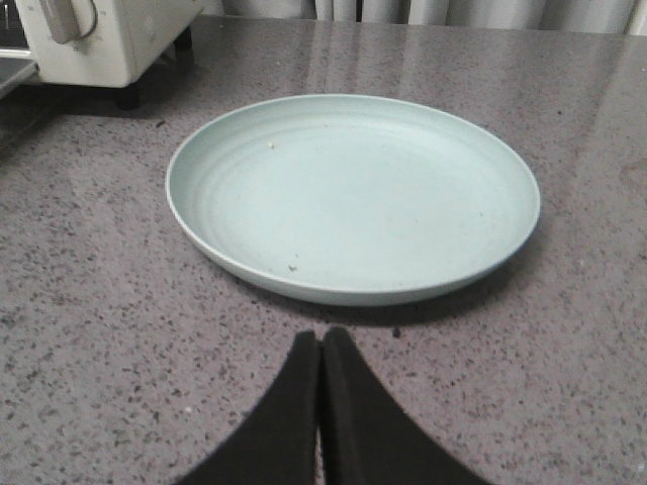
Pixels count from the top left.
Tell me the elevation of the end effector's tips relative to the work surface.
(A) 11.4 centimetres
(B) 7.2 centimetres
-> (B) 7.2 centimetres
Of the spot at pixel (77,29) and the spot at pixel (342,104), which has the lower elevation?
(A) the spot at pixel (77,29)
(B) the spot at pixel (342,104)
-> (B) the spot at pixel (342,104)
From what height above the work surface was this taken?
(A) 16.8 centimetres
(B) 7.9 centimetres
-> (A) 16.8 centimetres
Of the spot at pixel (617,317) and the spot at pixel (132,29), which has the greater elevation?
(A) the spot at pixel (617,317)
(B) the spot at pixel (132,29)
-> (B) the spot at pixel (132,29)
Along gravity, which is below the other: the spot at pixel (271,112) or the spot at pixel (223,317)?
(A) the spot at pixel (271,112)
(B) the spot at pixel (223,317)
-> (B) the spot at pixel (223,317)
